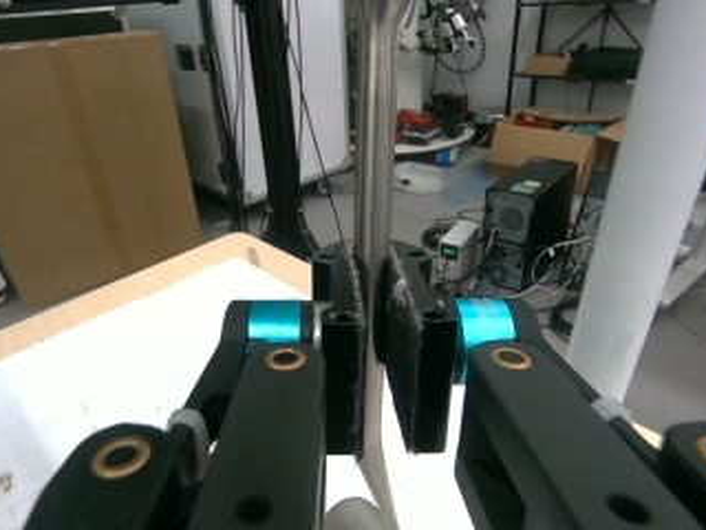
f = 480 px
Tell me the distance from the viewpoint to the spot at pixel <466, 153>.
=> That's 3.01 m.
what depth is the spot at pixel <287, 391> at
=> Estimated at 0.06 m.
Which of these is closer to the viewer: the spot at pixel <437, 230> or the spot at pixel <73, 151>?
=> It's the spot at pixel <73, 151>.
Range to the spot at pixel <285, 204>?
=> Roughly 1.46 m.
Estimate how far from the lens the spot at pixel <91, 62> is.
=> Looks like 1.46 m.
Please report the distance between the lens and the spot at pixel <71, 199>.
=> About 1.56 m from the camera.
